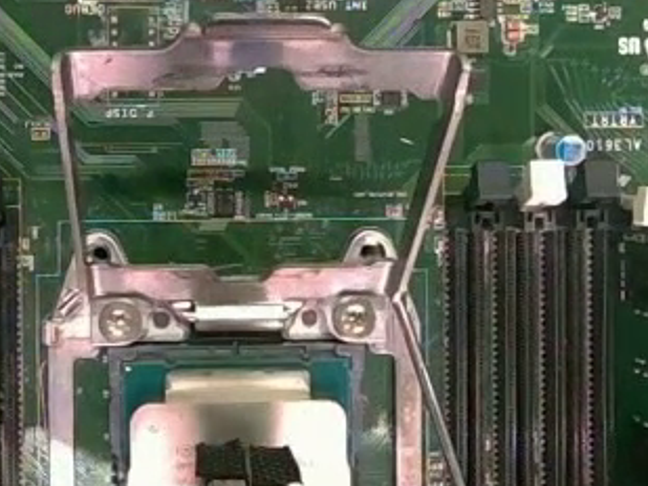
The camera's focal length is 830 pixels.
Prompt: How far away does the motherboard socket located at (250, 311) sit from the point where this was shot (centimetres)?
Response: 17 cm

Prompt: What's the depth of the cpu located at (173, 457) in this frame (centimetres)?
Response: 17 cm

Prompt: If I'm looking through this camera, how far away is the spot at (504, 210) (centimetres)?
Response: 18 cm

Prompt: Compute the depth of the spot at (607, 390) in camera coordinates. In centimetres, please.
Response: 18 cm

Prompt: Depth of the spot at (93, 250) from the viewer (centimetres)?
Response: 17 cm

Prompt: The cpu located at (173, 457) from the spot at (504, 210), distance (centimetres)?
Response: 8 cm

Prompt: In this picture, how far from the camera is the spot at (399, 371) (centimetres)?
Response: 18 cm

